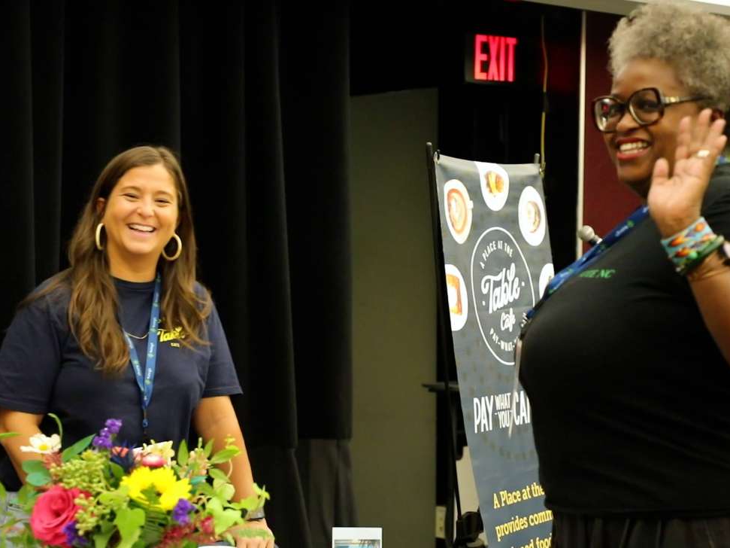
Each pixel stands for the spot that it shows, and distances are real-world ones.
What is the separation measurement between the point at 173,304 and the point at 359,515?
8.07ft

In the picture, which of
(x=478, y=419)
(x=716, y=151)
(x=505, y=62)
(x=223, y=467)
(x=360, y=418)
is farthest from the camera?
(x=360, y=418)

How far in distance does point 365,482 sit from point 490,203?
1.78 m

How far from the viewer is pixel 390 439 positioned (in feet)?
15.8

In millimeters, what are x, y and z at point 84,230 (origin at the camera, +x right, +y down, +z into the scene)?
(-629, -97, 2566)

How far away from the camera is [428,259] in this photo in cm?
472

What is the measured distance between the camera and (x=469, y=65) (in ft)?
13.3

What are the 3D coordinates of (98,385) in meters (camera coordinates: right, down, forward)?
(-0.56, 0.23, 2.39)

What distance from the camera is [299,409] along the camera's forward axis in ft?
11.5

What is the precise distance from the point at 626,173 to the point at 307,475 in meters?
2.17

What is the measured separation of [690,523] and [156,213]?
1493 millimetres

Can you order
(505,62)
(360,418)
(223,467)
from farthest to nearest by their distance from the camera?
(360,418) > (505,62) > (223,467)

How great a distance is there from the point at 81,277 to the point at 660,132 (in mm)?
1440

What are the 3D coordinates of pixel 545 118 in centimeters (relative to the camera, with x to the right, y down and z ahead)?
(69, -59, 433)

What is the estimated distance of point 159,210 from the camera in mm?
2559

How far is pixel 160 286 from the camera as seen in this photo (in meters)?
2.60

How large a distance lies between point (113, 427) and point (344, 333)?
1.75 metres

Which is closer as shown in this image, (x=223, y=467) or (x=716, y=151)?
(x=716, y=151)

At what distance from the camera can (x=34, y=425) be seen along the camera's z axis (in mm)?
2372

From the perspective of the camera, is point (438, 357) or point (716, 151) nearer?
point (716, 151)

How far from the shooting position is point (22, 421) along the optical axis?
2356 millimetres

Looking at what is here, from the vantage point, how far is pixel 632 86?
60.5 inches

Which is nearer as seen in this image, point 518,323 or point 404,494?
point 518,323
